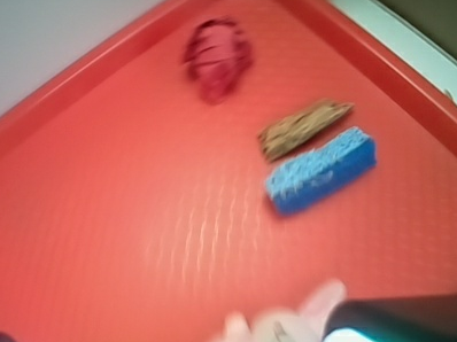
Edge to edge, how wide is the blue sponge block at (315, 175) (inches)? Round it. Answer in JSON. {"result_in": 1}
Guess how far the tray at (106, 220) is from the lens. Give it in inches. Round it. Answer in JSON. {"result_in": 10}
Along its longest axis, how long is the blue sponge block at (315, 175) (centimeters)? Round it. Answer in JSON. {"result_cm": 7}
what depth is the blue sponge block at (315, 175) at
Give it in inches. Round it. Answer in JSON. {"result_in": 9}
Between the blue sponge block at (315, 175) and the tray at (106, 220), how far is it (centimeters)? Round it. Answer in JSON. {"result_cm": 14}
